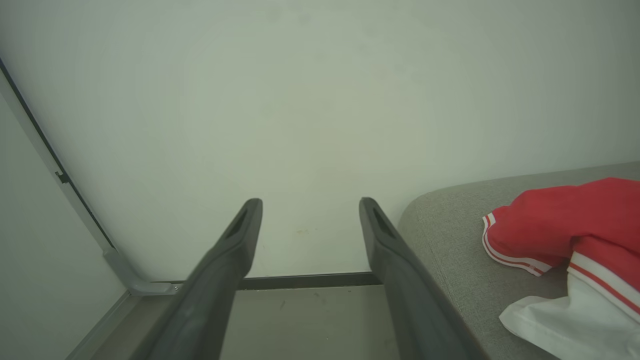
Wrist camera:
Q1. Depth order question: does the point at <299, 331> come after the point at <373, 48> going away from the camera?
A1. yep

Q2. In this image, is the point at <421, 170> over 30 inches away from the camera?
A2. nope

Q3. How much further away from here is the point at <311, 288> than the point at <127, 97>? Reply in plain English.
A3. Looks like 9 inches.

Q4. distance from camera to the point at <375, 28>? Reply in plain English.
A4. The point at <375, 28> sits about 17 inches away.

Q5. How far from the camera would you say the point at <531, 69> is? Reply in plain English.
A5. About 17 inches.

